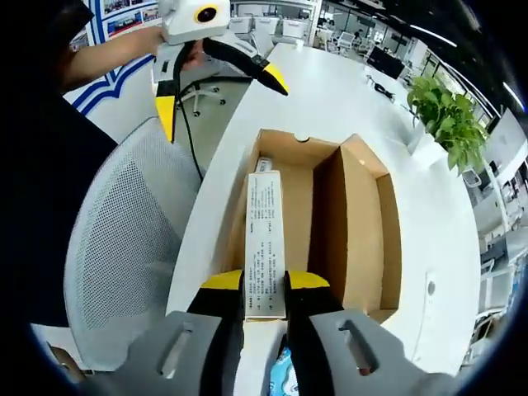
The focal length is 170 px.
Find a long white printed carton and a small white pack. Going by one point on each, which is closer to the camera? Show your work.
Long white printed carton: at (264, 238), depth ≈ 12.7 cm
Small white pack: at (265, 164), depth ≈ 33.3 cm
Comparison: 12.7 < 33.3
Closer to the camera: long white printed carton
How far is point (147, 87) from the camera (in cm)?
112.4
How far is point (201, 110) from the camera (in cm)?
160.2
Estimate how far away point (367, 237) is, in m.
0.247
